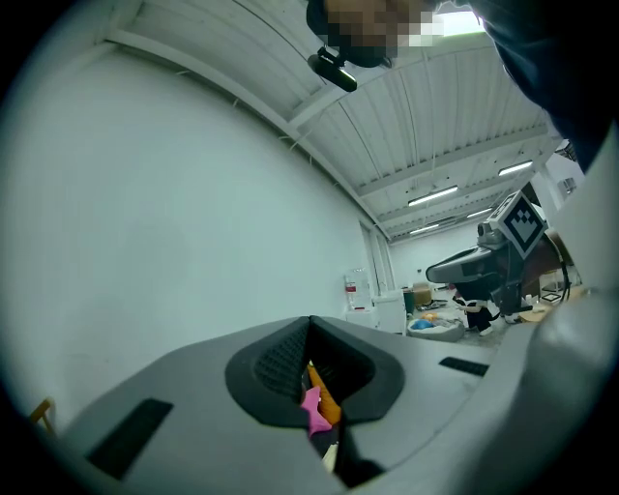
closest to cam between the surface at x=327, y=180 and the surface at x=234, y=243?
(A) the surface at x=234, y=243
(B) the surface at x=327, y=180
A
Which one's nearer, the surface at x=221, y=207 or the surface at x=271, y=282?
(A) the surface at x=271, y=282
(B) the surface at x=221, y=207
B
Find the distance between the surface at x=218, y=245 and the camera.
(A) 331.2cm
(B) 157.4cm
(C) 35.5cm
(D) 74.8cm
D
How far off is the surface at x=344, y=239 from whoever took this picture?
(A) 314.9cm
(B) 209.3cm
B
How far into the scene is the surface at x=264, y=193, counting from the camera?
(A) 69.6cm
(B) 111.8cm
B
